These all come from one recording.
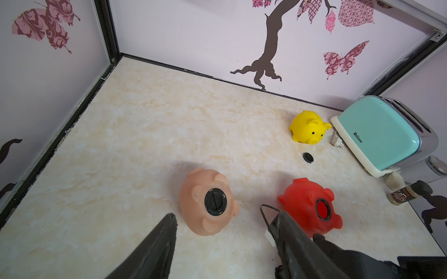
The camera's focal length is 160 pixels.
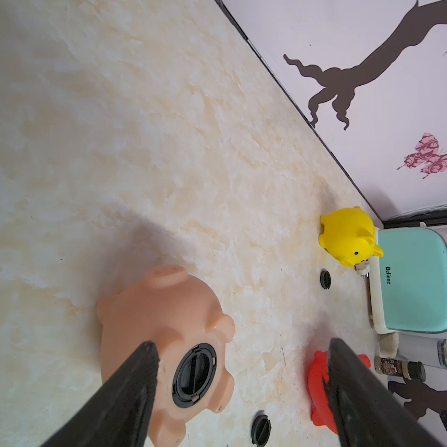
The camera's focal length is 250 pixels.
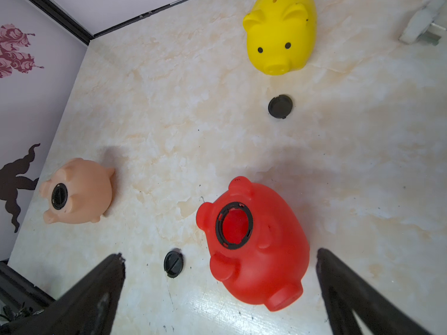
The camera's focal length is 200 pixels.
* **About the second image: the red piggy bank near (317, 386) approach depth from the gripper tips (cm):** 19.3
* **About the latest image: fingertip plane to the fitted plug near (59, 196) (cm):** 22.2
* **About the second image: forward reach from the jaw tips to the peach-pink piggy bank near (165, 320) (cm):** 6.9
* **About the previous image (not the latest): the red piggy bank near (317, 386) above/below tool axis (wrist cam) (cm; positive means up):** -34.8
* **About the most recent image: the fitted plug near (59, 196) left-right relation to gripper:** left
